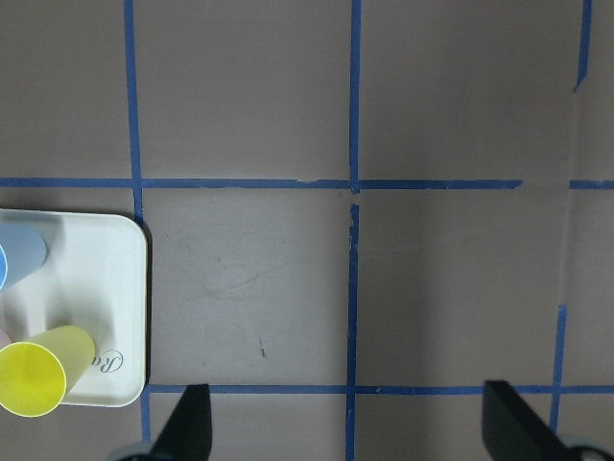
| finger-to-IKEA cup at 41,367 gap (centimetres) | 44.8 |
